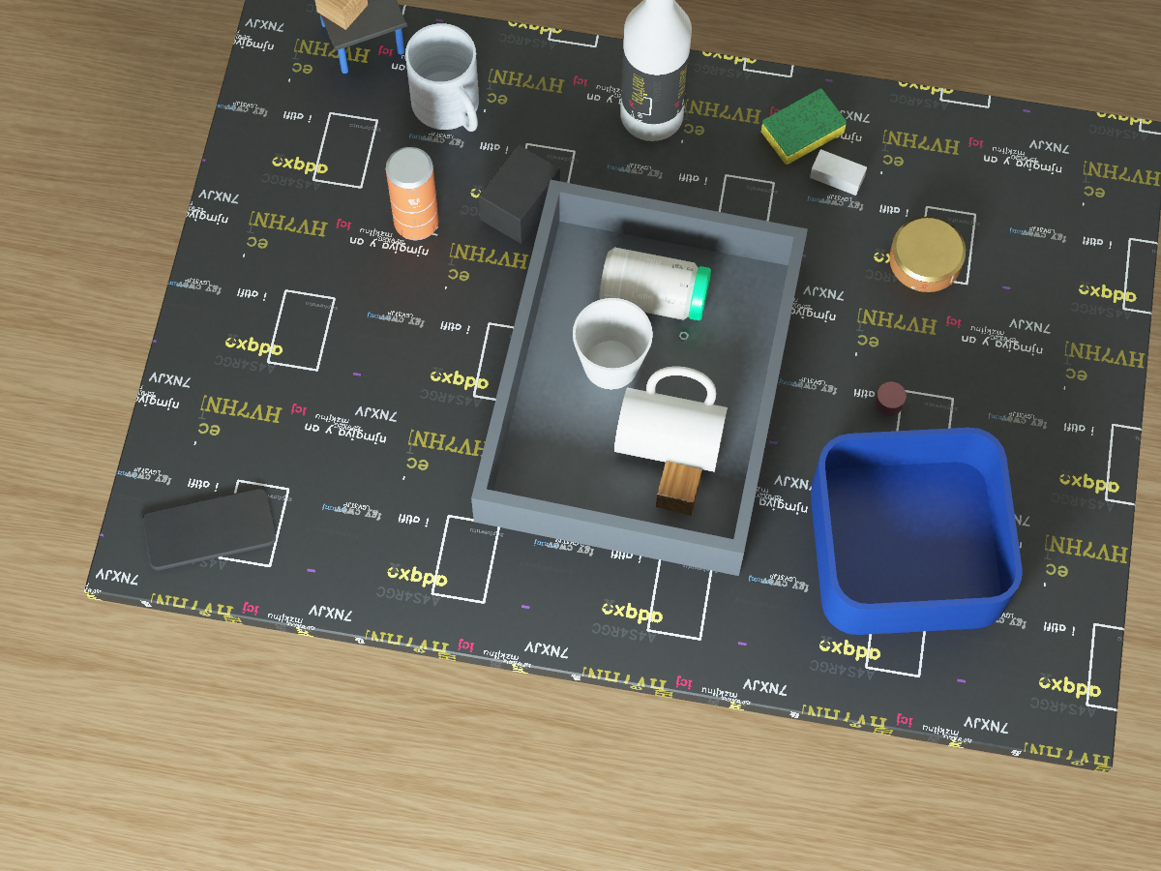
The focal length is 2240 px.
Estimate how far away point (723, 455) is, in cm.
252.2
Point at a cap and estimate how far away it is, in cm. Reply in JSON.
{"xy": [890, 399], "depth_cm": 252.7}
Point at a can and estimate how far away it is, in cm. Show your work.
Pixel: (412, 193)
Opposite edges: (390, 196), (435, 190)
Size in pixels = sqrt((435 - 390)^2 + (196 - 190)^2) = 45 px
Real size ≈ 5.1 cm
Distance from the camera = focal length * real size / size in pixels = 2240 * 5.1 / 45 = 253.9 cm
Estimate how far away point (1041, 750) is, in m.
2.399
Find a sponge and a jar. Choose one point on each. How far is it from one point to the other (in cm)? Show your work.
Sponge: at (803, 126), depth ≈ 265.6 cm
Jar: at (656, 284), depth ≈ 253.0 cm
Gap in the image plane ≈ 26.5 cm
Depth gap = 265.6 - 253.0 = 12.6 cm
Total distance = sqrt(gap in the image plane^2 + depth gap^2) = sqrt(26.5^2 + 12.6^2) = 29.3 cm
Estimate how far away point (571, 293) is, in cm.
259.7
